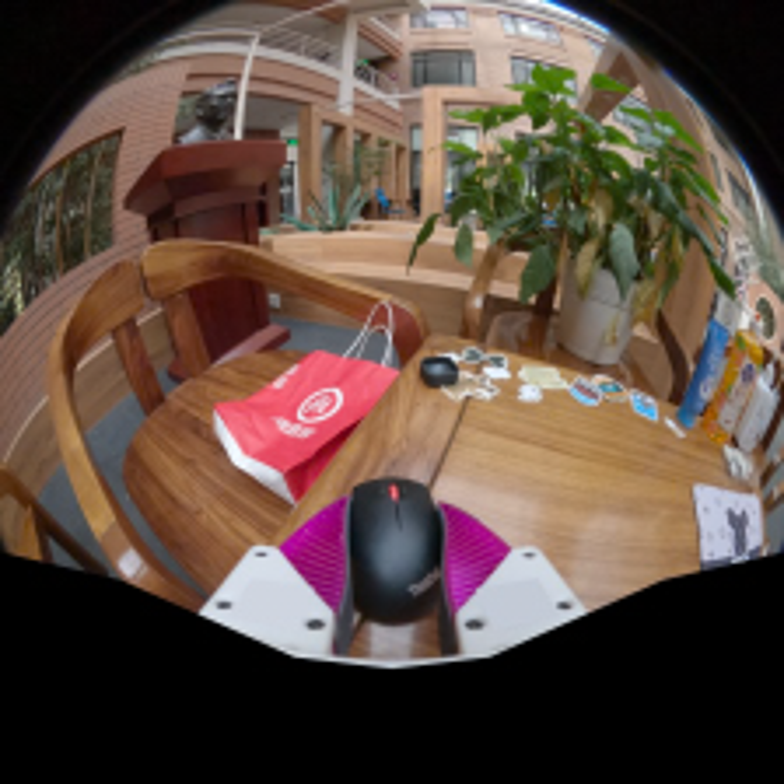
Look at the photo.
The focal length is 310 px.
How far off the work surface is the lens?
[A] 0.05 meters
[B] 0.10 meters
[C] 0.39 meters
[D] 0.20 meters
D
